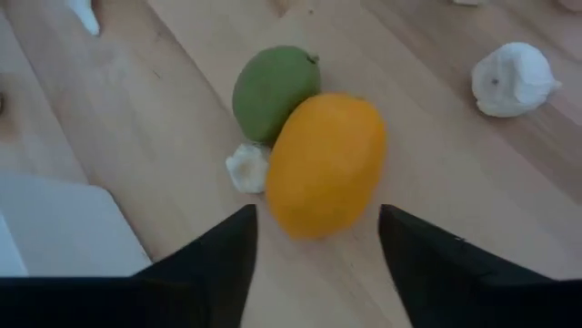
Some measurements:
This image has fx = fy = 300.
Relative to the camera, is the orange fruit at (325,164) farther off than the small garlic bulb at (246,169)?
No.
Quick one: how much further out is the surface at (245,57) than the green fruit at (274,87) (cm)? Roughly is fine.
5 cm.
The small garlic bulb at (246,169) to the orange fruit at (325,164), how far (cm)? Roughly is fine.
6 cm.
what depth is the surface at (521,65) at
Answer in cm. Roughly is fine.
14 cm.
Distance of the surface at (521,65) relative to the green fruit at (274,87) (cm)? Roughly is fine.
12 cm.
At what distance from the camera does the surface at (411,220) appear (cm)? Roughly is fine.
9 cm.
Estimate the real-world distance between the surface at (566,208) and the surface at (411,220). Answer in cm. Roughly is fine.
11 cm.
How far away does the surface at (395,34) sit from the point where this was shot (cm)? Roughly is fine.
18 cm.
